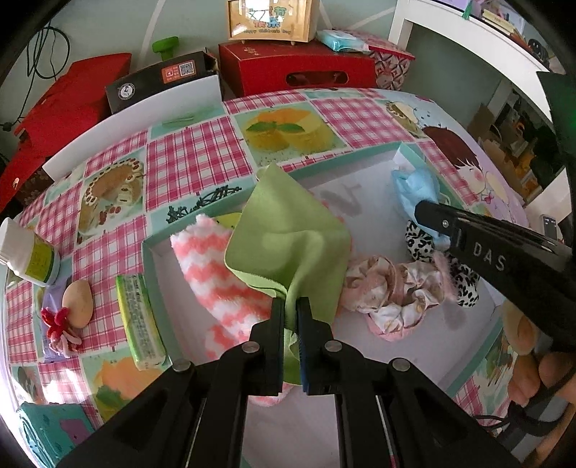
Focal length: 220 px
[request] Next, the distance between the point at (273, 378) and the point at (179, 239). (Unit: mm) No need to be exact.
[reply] Approximately 110 millimeters.
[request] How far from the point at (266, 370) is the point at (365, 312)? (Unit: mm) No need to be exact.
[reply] Approximately 98 millimeters.
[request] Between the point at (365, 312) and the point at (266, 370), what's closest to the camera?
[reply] The point at (266, 370).
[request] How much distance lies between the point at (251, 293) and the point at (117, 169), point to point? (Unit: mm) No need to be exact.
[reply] Approximately 263 millimeters.
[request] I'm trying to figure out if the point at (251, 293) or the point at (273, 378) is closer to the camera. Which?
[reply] The point at (273, 378).
